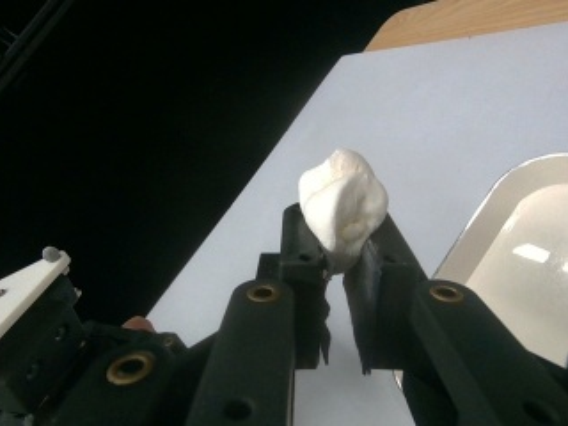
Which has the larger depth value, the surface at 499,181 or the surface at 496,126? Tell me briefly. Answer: The surface at 496,126 is deeper.
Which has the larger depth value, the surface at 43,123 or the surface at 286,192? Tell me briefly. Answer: The surface at 43,123 is deeper.
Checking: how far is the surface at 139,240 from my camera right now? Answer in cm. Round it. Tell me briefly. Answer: About 83 cm from the camera.
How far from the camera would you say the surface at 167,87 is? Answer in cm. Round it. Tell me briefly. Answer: I'd say 76 cm.
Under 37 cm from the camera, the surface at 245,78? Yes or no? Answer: no
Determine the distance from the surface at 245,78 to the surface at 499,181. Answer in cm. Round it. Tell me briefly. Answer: About 66 cm apart.
